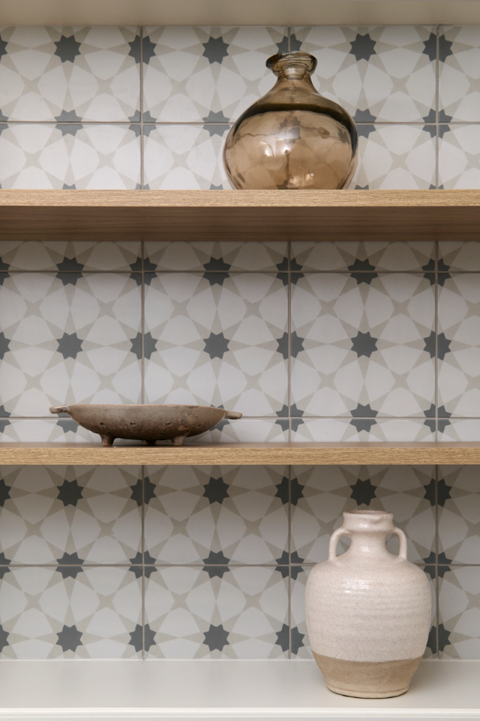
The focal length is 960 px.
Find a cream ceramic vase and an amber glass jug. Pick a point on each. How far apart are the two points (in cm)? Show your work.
Cream ceramic vase: at (368, 611), depth ≈ 116.6 cm
Amber glass jug: at (291, 134), depth ≈ 117.4 cm
Offset across the image ≈ 58.7 cm
Depth offset = 117.4 - 116.6 = 0.8 cm
Total distance = √(offset across the image² + depth offset²) = √(58.7² + 0.8²) = 58.7 cm
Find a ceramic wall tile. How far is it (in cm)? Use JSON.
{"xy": [362, 345], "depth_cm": 136.3}
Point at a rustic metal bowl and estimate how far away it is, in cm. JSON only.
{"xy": [146, 420], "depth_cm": 120.6}
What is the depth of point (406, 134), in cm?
137.1
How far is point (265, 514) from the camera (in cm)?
134.9
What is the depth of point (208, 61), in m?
1.370
